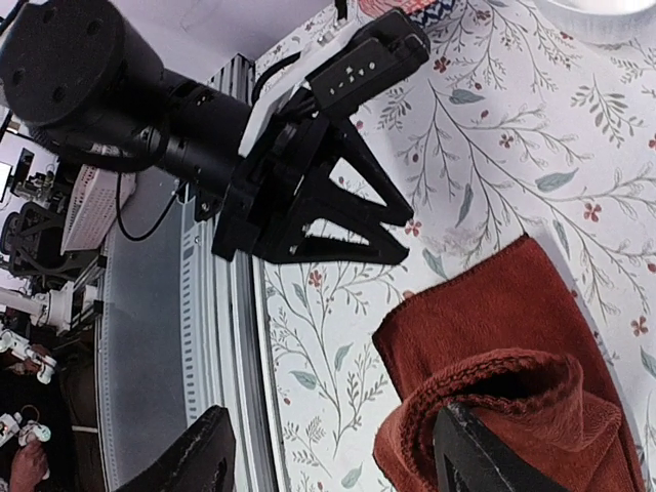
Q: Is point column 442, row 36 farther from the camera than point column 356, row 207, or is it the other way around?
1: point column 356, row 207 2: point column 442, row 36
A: 2
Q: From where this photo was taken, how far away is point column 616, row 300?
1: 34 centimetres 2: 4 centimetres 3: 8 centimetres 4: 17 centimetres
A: 4
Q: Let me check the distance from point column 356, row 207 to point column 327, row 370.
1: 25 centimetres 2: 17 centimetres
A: 2
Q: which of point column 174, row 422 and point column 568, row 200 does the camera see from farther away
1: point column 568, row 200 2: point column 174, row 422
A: 2
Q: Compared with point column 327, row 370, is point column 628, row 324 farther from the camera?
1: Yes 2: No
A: 2
